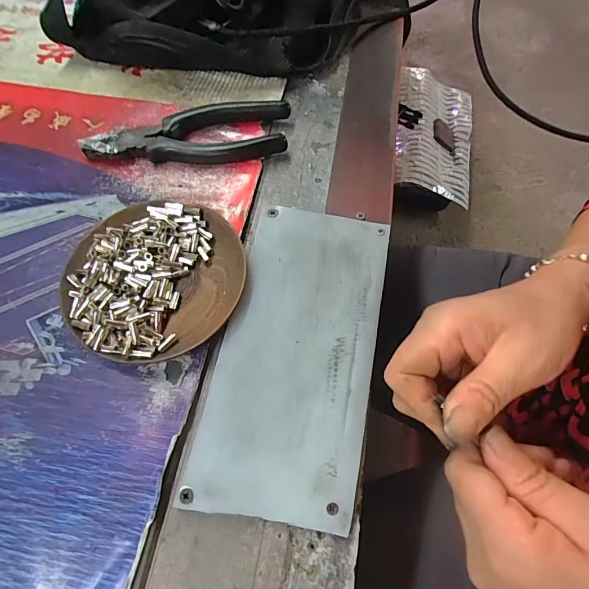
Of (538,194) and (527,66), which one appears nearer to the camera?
(538,194)

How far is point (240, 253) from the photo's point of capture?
0.262 meters

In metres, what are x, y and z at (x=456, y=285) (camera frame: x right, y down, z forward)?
(0.168, -0.009, 0.401)

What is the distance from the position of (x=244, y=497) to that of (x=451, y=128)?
118.2cm

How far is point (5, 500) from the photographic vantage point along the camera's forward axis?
0.693ft

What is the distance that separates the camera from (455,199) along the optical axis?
39.65 inches

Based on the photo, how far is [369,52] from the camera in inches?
14.71

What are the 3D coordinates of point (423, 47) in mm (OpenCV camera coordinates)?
(453, -871, 1365)

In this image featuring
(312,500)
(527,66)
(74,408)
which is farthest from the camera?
(527,66)

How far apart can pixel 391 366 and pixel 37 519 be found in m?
0.207

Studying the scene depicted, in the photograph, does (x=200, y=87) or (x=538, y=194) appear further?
(x=538, y=194)

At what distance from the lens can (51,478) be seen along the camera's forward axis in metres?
0.216

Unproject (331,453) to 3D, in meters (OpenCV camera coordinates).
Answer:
(0.021, 0.089, 0.217)

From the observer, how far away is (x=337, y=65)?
37.0cm

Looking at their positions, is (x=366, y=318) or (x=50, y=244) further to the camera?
(x=50, y=244)

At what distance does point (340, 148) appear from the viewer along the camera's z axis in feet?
1.054

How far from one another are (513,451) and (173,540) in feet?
0.595

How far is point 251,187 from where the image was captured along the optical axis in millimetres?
304

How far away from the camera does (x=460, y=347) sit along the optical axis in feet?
0.670

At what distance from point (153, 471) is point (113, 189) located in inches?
8.29

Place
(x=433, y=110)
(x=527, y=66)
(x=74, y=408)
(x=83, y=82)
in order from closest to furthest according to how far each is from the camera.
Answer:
(x=74, y=408) → (x=83, y=82) → (x=433, y=110) → (x=527, y=66)

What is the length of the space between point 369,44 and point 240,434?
37.6 cm

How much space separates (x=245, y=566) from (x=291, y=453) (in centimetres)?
5.9
